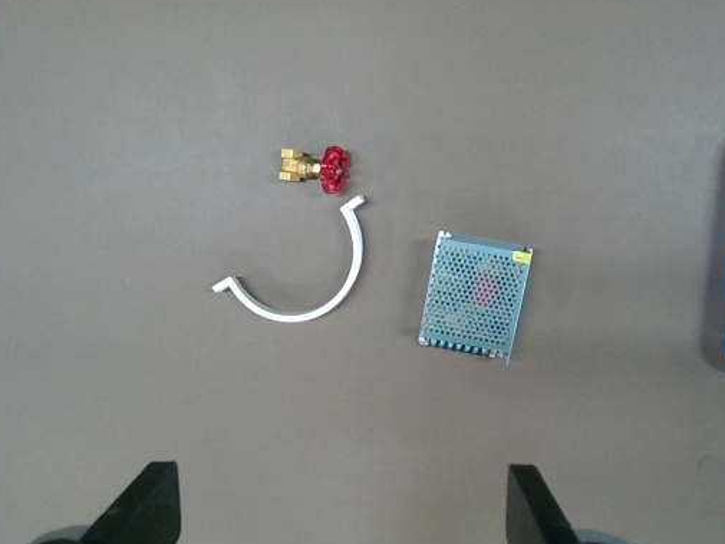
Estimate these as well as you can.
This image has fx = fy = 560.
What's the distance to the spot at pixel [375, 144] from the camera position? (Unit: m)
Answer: approx. 0.618 m
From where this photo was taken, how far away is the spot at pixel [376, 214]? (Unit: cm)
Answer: approx. 62.7 cm
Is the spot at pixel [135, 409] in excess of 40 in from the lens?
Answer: no
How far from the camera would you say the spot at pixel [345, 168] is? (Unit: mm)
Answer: approx. 610 mm
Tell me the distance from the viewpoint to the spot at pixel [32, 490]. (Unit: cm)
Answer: approx. 71.2 cm
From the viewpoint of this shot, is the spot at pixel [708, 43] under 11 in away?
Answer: no
